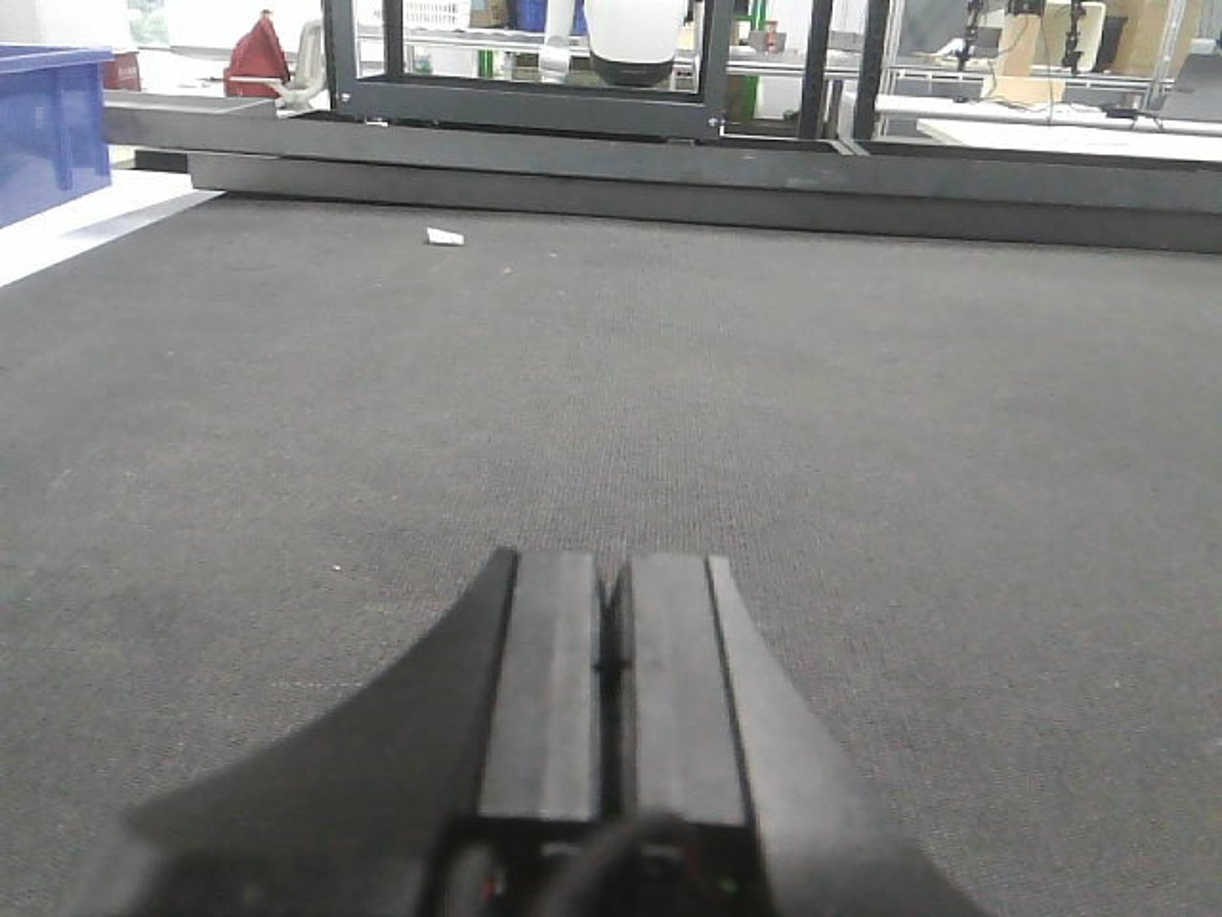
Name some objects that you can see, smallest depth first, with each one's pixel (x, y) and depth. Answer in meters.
- small white object: [438, 237], 0.850 m
- blue plastic bin: [54, 149], 0.896 m

